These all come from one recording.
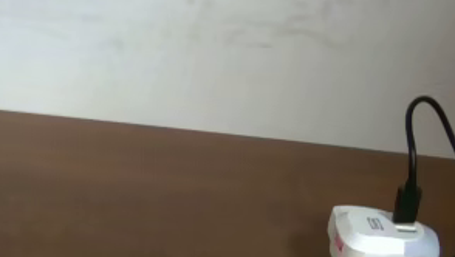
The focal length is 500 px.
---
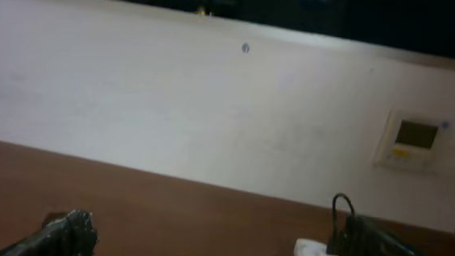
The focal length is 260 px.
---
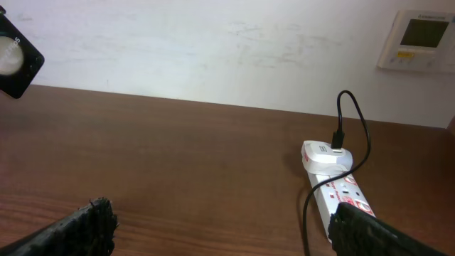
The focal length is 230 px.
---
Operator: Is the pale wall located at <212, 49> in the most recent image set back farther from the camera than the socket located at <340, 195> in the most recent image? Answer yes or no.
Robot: yes
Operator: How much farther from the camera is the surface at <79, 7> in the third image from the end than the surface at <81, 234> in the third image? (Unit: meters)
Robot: 0.493 m
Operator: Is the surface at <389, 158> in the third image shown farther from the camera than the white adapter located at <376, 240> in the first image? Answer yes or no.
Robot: yes
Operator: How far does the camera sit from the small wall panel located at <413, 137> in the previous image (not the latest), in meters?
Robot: about 0.580 m
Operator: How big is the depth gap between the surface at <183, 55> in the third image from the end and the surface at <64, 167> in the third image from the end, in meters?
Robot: about 0.096 m
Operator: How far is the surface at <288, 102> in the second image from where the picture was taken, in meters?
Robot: about 0.592 m
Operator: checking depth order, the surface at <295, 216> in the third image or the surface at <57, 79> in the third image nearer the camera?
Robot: the surface at <295, 216> in the third image
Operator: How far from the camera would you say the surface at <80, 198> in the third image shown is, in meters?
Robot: about 0.312 m
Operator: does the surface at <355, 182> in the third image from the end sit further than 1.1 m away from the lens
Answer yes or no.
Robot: no
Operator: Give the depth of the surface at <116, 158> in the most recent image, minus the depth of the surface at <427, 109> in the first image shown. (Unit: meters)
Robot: -0.241 m
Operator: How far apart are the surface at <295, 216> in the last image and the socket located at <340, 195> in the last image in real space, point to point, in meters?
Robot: about 0.068 m
